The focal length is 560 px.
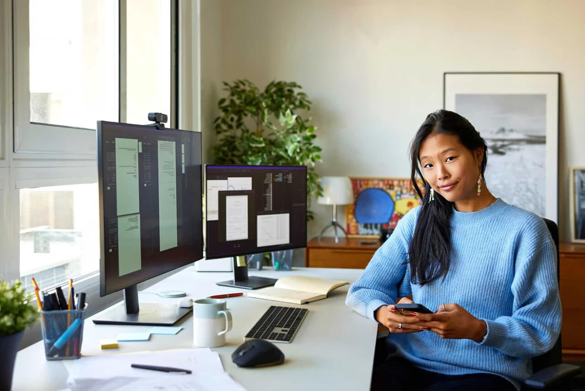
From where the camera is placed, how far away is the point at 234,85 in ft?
12.6

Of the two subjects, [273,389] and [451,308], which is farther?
[451,308]

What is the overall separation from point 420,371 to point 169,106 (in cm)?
198

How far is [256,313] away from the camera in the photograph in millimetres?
1646

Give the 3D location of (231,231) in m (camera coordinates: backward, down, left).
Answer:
(-2.02, 0.13, 0.22)

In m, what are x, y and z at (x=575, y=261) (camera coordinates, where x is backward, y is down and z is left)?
(-3.22, 0.38, -1.63)

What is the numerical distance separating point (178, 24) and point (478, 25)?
1.97 metres

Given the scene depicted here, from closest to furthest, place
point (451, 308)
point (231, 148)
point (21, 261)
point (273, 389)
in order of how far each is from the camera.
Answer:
point (273, 389)
point (451, 308)
point (21, 261)
point (231, 148)

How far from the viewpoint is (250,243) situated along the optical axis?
2072mm

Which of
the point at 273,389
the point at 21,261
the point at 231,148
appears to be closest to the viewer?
the point at 273,389

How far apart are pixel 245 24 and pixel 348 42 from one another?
73 centimetres

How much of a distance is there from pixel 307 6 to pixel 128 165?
8.99 ft

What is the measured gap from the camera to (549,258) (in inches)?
59.2

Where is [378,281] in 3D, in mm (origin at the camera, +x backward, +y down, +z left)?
(-1720, 264, -264)

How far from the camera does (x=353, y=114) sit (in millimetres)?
3826

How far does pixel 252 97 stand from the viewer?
353 centimetres

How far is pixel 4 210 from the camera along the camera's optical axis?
62.8 inches

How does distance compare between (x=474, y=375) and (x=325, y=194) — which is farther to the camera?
(x=325, y=194)

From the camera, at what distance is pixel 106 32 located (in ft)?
7.75

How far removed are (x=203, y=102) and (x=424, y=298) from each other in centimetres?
211

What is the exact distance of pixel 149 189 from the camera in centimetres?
153

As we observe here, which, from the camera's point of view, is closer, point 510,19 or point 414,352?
point 414,352

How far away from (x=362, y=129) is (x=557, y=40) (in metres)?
1.38
